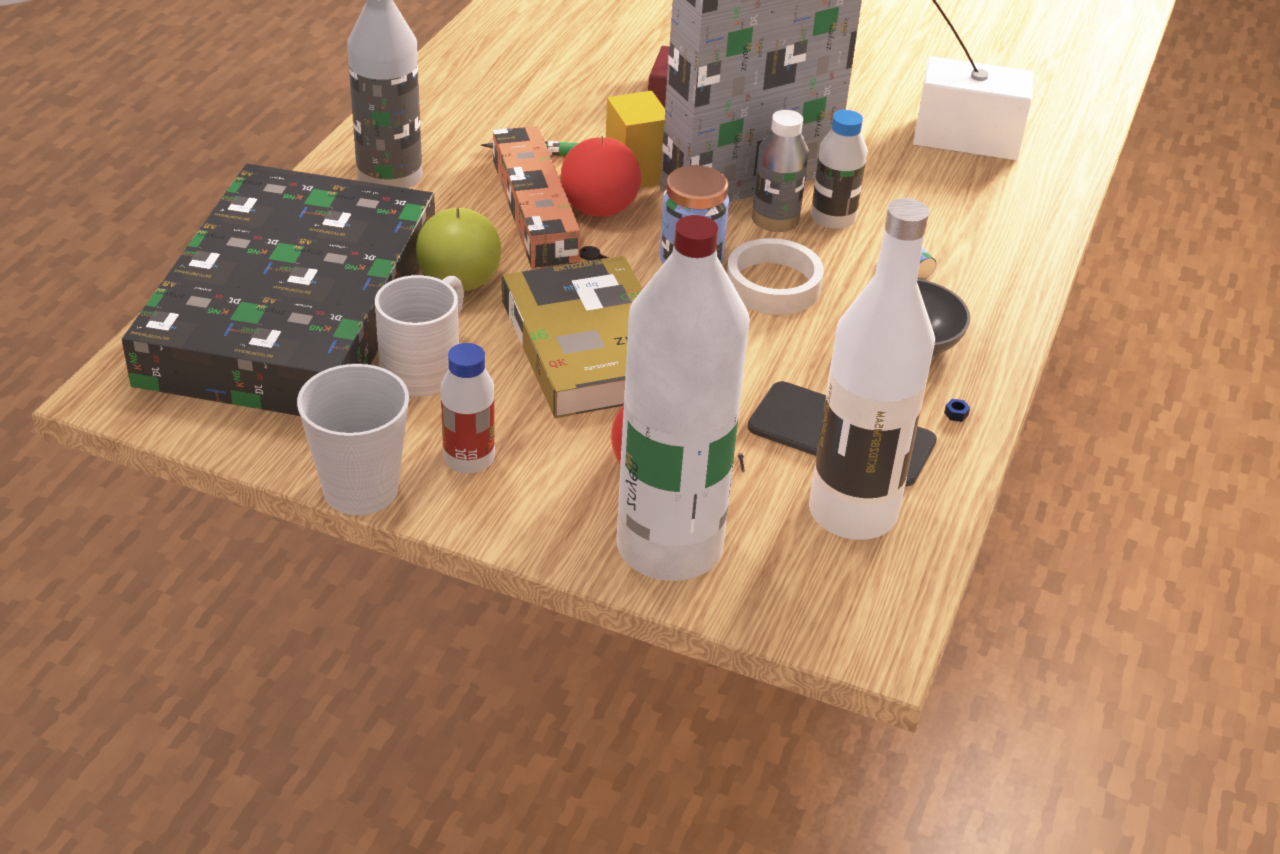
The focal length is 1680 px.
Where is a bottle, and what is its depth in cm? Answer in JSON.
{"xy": [681, 410], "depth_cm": 122.9}
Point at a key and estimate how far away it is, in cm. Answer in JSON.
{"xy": [591, 253], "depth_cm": 167.5}
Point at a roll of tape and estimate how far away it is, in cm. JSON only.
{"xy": [781, 256], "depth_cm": 167.5}
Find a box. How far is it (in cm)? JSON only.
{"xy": [276, 288], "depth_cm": 152.0}
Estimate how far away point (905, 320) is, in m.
1.261
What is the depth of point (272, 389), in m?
1.459
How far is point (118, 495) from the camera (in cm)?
245.0
